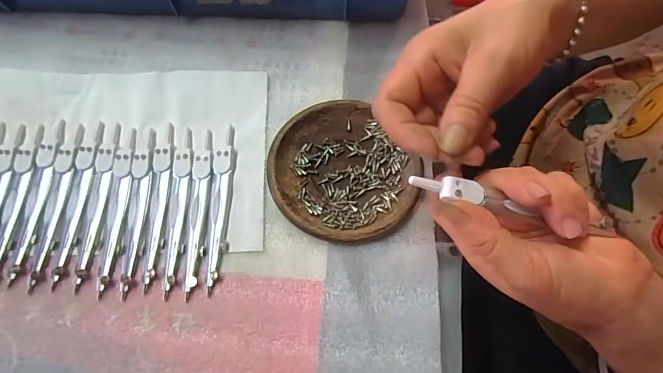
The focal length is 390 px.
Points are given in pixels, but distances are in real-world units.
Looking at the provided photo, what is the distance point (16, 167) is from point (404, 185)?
0.302 meters

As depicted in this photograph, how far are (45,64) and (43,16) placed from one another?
0.183ft

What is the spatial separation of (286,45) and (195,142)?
0.119m

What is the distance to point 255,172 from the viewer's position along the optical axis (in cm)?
31.2

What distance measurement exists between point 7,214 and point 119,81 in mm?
134

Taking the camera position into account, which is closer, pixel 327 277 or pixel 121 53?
pixel 327 277

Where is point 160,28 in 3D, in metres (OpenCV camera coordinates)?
(-0.154, -0.143, 0.355)

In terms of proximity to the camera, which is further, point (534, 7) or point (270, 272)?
point (270, 272)

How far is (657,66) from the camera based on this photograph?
0.403m

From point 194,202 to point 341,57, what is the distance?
173 millimetres

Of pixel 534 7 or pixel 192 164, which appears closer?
pixel 534 7

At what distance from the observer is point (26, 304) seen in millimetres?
285

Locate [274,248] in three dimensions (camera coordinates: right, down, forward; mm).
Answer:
(-43, 46, 296)

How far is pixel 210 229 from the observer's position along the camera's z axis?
299mm

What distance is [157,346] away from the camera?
0.908 feet

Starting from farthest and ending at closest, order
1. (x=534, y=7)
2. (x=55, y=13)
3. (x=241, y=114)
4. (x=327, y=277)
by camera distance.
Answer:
(x=55, y=13) > (x=241, y=114) > (x=327, y=277) > (x=534, y=7)

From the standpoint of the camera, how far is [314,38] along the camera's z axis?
35.2 centimetres

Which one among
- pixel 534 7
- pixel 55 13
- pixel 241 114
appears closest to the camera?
pixel 534 7

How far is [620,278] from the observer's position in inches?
8.40

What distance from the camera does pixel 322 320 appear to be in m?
0.277

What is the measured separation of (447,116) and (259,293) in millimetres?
179

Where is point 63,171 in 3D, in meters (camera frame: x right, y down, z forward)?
(-0.209, -0.012, 0.308)

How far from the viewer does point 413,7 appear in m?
0.357
